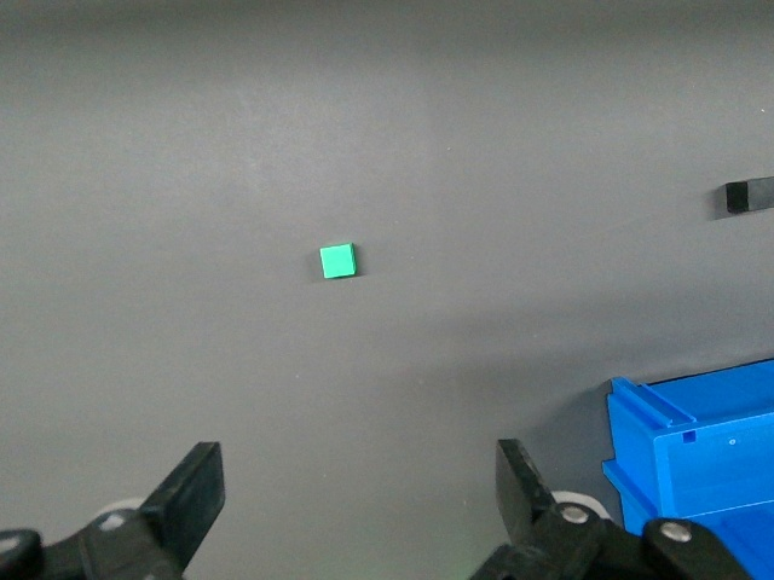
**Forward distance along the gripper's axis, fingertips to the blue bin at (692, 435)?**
29.2 centimetres

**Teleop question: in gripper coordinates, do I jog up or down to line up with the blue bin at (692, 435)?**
Down

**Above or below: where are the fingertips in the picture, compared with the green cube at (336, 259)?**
Below

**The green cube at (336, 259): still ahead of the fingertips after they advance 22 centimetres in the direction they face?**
Yes

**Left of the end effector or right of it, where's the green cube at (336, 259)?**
Left

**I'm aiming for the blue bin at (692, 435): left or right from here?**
Right

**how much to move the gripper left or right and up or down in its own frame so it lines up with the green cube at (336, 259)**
Left by 5.3 centimetres, up by 7.0 centimetres

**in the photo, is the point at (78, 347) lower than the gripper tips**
No

